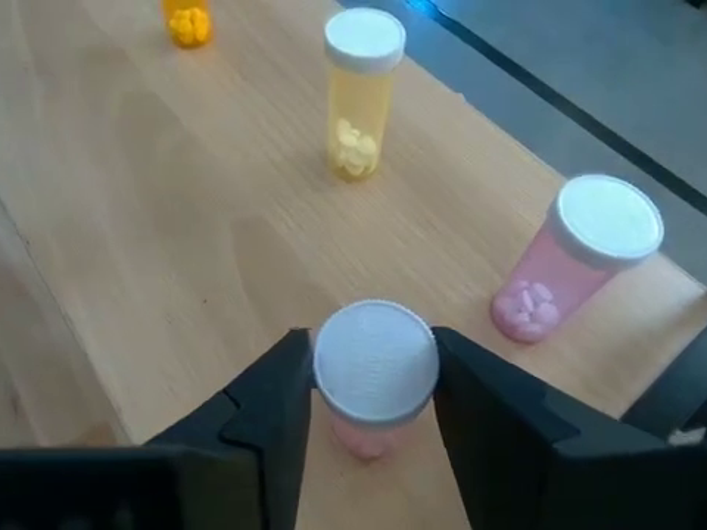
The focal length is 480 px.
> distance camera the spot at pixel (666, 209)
153.2 centimeters, roughly.
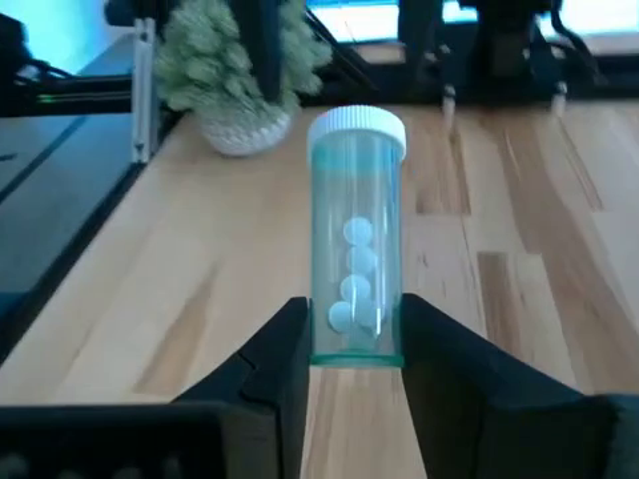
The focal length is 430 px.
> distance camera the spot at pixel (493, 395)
6.0 centimeters, roughly.
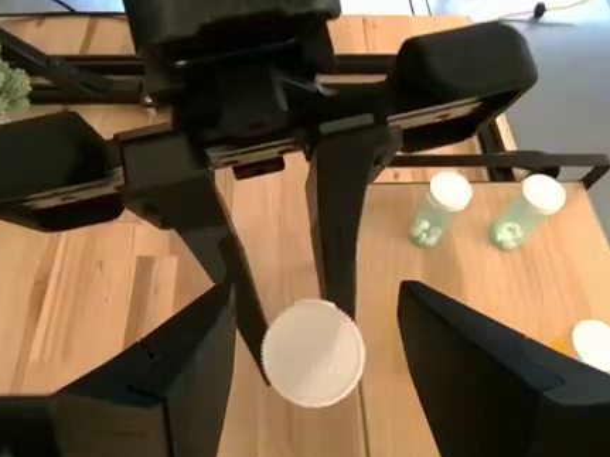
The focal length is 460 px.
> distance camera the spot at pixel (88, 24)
65.3 centimeters, roughly.
